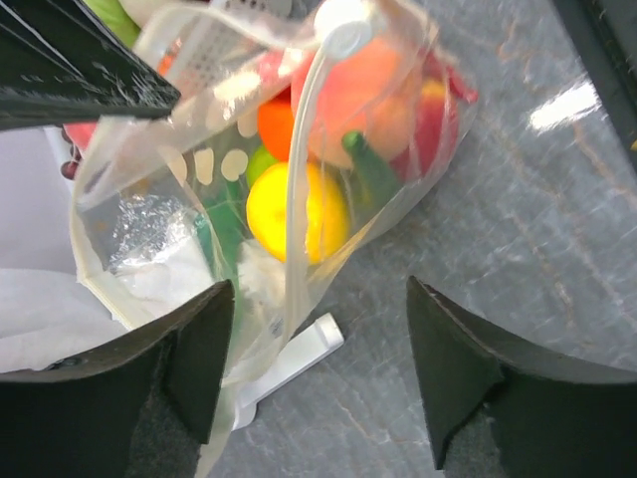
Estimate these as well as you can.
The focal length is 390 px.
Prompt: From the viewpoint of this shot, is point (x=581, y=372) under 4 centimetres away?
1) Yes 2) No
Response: 2)

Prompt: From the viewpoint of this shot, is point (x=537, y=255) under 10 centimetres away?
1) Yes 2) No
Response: 2)

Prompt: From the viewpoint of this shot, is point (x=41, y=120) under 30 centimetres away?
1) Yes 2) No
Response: 1)

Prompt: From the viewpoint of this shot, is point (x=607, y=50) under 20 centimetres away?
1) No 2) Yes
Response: 1)

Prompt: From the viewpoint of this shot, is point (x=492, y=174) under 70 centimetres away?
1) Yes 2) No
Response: 1)

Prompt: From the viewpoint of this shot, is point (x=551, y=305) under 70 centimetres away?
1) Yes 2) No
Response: 1)

